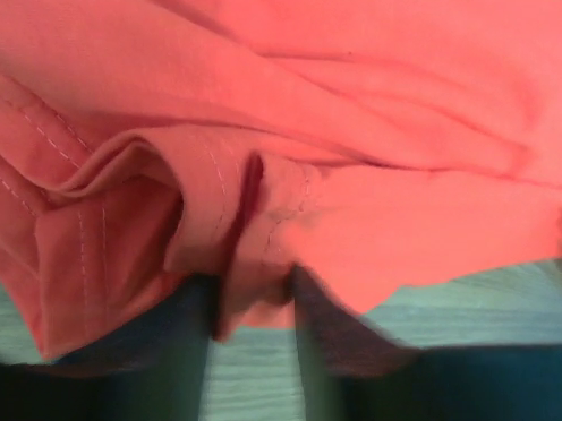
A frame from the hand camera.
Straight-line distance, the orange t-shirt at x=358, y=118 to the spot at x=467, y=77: 61 millimeters.
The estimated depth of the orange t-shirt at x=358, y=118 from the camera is 153 millimeters.
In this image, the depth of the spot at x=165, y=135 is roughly 101 millimeters.
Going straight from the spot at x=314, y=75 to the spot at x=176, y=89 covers 51 millimeters.
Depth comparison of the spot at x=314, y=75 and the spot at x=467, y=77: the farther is the spot at x=467, y=77.
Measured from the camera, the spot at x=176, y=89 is 114 millimeters away.
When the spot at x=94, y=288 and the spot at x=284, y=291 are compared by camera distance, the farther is the spot at x=284, y=291.
